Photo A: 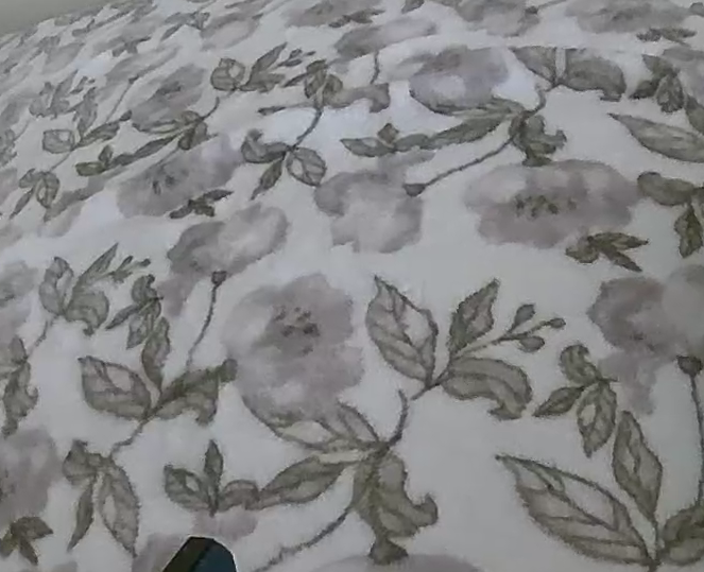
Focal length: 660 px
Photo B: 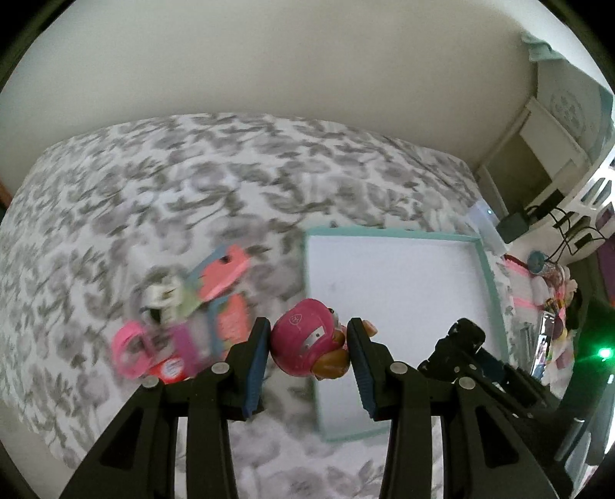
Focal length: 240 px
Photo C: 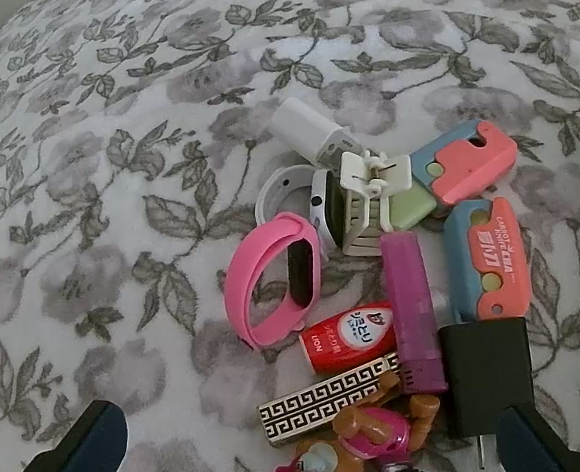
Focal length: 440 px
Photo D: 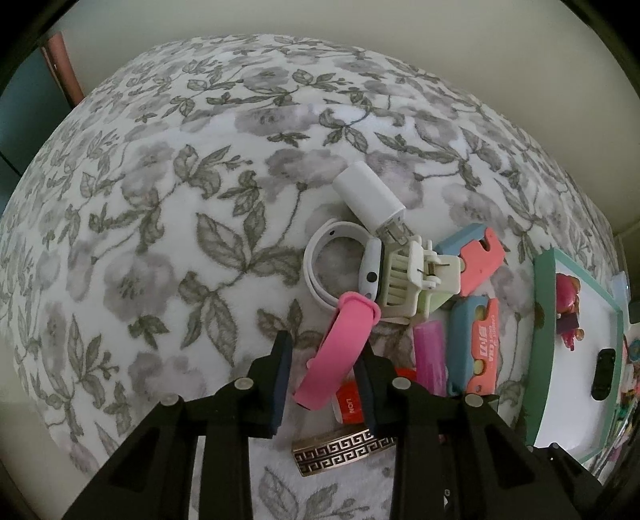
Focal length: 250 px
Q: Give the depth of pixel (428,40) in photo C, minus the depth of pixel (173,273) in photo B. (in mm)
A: 72
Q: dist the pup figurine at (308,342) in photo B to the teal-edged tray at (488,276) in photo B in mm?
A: 347
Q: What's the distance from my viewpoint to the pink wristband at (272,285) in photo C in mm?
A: 244
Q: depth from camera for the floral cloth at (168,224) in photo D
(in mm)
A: 164
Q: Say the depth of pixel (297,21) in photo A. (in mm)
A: 464
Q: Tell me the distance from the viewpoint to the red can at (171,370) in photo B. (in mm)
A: 191
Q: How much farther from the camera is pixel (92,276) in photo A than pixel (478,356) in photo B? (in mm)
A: 200
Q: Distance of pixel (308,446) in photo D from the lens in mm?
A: 116
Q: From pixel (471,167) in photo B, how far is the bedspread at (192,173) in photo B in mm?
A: 685
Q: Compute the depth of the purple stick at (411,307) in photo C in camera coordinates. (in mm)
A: 192
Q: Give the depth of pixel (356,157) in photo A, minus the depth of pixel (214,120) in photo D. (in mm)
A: 153
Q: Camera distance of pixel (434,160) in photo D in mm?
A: 204
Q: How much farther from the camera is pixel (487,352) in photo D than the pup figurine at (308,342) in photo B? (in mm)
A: 32
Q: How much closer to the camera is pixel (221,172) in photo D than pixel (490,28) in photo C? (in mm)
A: 127
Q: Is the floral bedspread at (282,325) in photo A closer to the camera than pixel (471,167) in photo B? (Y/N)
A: Y.
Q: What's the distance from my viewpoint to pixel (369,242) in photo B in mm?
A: 300
